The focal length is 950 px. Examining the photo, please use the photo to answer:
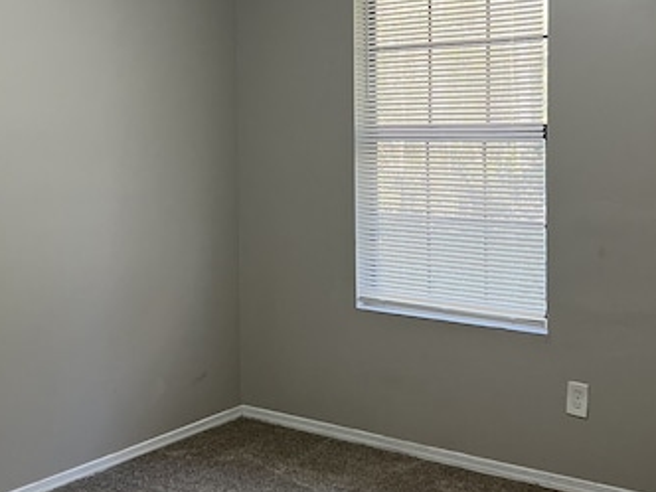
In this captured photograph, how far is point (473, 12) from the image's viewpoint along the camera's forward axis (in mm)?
3715

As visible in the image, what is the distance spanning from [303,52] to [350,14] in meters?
0.29

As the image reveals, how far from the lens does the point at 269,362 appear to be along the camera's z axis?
4.48 metres

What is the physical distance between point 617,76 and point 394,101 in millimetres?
961

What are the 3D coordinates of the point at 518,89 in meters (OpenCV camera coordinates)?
(0.73, -0.60, 3.64)

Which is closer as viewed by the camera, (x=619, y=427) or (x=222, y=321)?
(x=619, y=427)

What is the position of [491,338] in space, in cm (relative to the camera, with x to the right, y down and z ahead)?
(64, 36, 381)

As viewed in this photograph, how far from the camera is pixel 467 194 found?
3830 millimetres

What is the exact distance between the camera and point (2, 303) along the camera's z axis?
3481 mm

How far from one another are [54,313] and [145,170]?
2.35ft

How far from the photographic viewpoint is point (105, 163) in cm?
382

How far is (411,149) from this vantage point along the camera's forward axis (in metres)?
3.96

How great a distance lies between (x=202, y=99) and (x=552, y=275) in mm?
1721

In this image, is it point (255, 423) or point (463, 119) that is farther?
point (255, 423)

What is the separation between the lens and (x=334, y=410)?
4290 millimetres

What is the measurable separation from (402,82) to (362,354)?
1184 mm

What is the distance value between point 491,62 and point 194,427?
6.80ft

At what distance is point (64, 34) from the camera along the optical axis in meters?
3.59

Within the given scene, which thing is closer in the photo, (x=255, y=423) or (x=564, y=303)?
(x=564, y=303)

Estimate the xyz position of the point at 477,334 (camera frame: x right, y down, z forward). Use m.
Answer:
(0.59, 0.35, 3.84)

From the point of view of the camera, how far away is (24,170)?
11.5 ft
